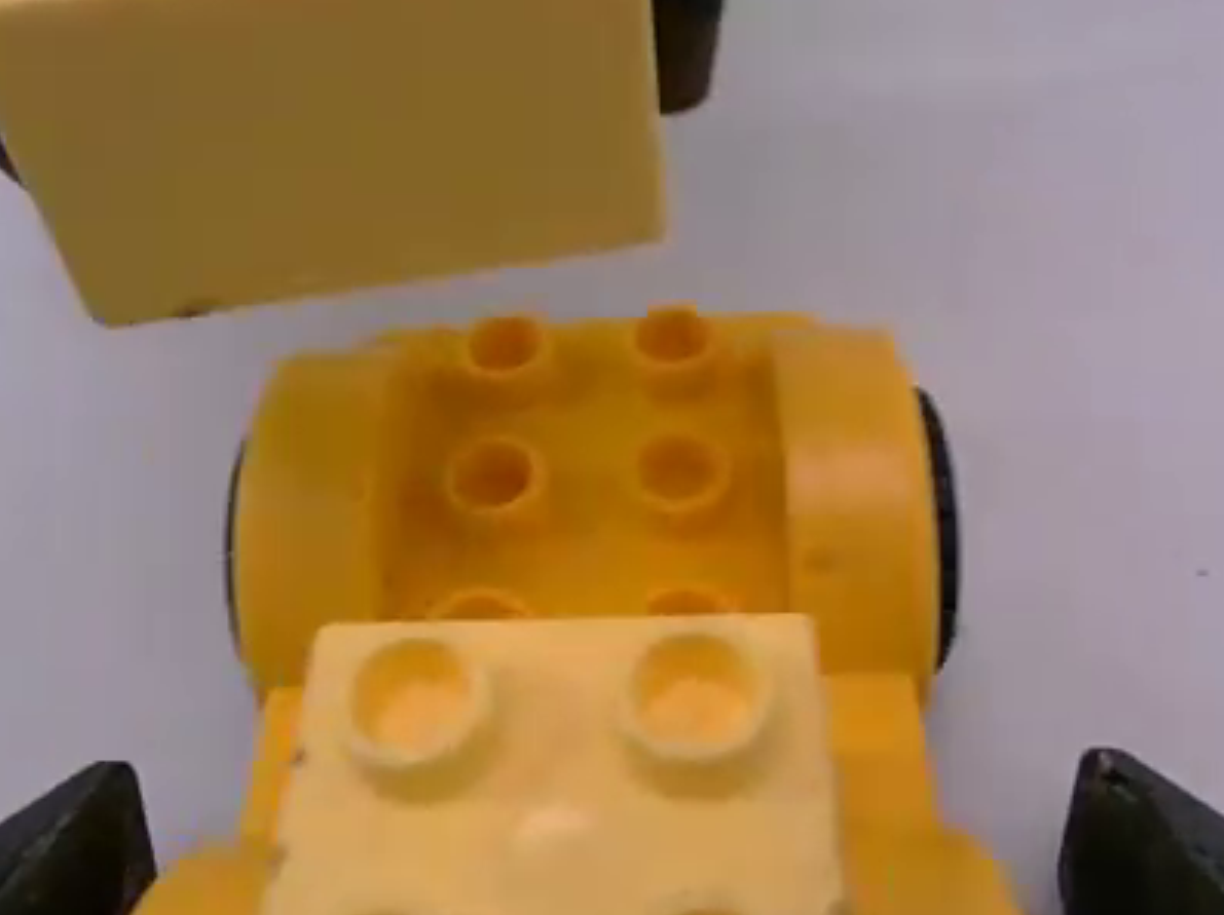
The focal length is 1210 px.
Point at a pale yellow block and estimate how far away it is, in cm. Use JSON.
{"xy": [559, 882], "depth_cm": 6.3}
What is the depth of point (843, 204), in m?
0.17
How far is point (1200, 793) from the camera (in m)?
0.11
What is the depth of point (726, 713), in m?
0.07
